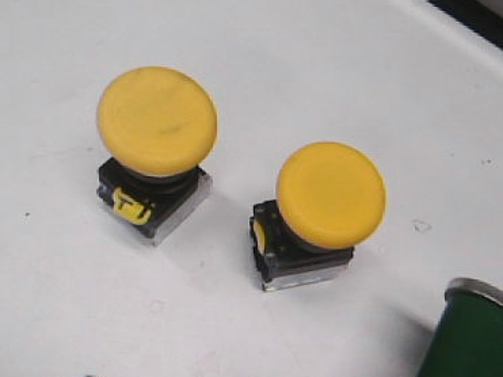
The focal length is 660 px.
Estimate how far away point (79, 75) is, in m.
0.29
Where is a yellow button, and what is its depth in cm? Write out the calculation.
Position in the image: (155, 113)
Endpoints: (98, 121), (216, 121)
Size in the image = 216 − 98 = 118 px
True size ≈ 3.7 cm
Distance = focal length × true size ÷ size in the image = 660 × 3.7 ÷ 118 = 20.7 cm
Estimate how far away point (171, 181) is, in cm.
23.9
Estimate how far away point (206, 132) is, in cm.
22.0
